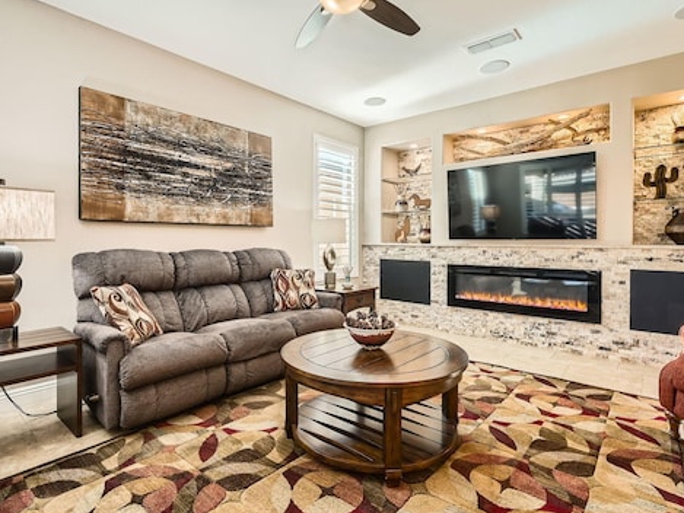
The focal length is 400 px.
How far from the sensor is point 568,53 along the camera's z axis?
379 cm

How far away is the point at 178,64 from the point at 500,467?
4117 mm

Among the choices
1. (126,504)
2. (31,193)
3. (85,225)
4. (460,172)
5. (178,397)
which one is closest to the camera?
(126,504)

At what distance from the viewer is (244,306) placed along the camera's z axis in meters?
3.70

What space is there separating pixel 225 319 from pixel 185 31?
250 centimetres

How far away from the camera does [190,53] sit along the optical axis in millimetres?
3690

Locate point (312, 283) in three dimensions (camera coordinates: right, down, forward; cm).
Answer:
(-31, 27, 419)

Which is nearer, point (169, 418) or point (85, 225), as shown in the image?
point (169, 418)

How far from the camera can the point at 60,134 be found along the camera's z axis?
302cm

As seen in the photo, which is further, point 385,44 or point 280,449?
point 385,44

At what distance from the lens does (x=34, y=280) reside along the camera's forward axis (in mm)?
2922

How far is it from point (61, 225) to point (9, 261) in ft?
2.88

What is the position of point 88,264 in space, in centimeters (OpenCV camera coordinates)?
(-186, 5, 289)

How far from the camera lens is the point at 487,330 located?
508 centimetres

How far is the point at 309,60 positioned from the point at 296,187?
163 cm

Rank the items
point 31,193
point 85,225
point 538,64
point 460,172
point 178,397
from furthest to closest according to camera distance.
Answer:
point 460,172
point 538,64
point 85,225
point 178,397
point 31,193

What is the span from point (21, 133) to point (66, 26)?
943 millimetres

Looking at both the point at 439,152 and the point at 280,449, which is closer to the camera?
the point at 280,449

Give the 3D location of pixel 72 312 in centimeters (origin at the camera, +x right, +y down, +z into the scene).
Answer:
(-214, 44, 314)

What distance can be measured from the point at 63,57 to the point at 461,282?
475 centimetres

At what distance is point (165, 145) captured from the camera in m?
3.64

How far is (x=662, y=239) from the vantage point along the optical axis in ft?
13.9

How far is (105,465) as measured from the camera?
2120 mm
